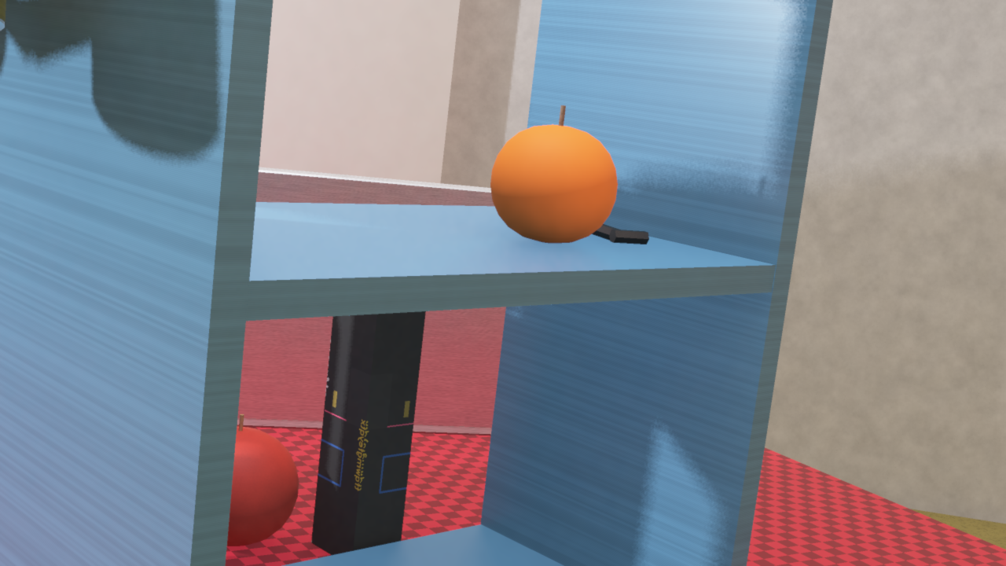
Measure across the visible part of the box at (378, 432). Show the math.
Actual size ≈ 5.6 cm
Opposite edges: (322, 427), (412, 436)
Size in pixels = √((412 - 322)² + (436 - 427)²) = 90 px
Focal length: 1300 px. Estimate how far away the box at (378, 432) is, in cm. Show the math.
Distance from the camera = focal length × actual size / size in pixels = 1300 × 5.6 / 90 = 80.9 cm
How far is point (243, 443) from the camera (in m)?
0.78
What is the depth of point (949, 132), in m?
3.15
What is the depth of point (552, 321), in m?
0.79
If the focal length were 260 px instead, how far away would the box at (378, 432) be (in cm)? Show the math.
Distance from the camera = focal length × actual size / size in pixels = 260 × 5.6 / 90 = 16.2 cm
